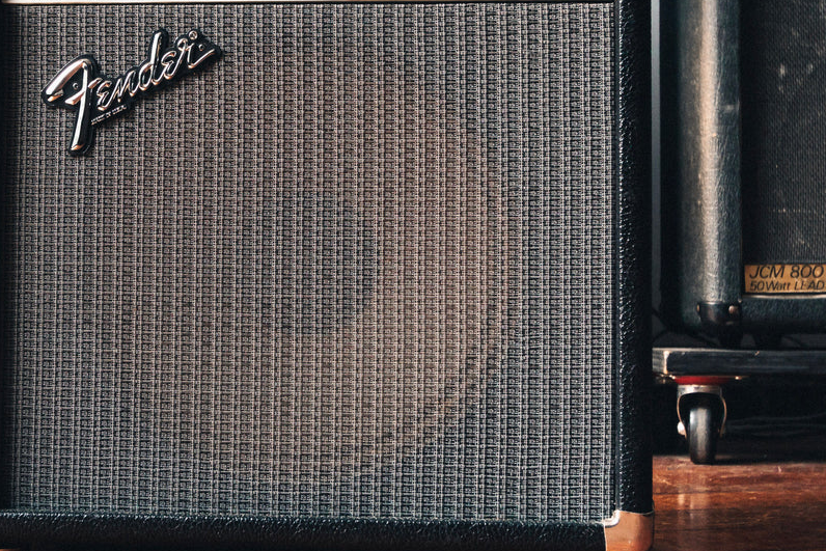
direct distance the caster wheel at (701, 428)–the fender logo badge at (126, 88): 645 mm
the caster wheel at (701, 428) camera depth: 1282 mm
distance from the guitar amplifier at (308, 230) to the spot at (269, 484): 164 mm
depth of the spot at (269, 484): 919 mm
measured depth of the guitar amplifier at (308, 230): 929 mm
camera-to-fender logo badge at (126, 88) distance: 936 mm
depth to the spot at (552, 514): 907 mm
the spot at (73, 528) distance to camera: 919 mm
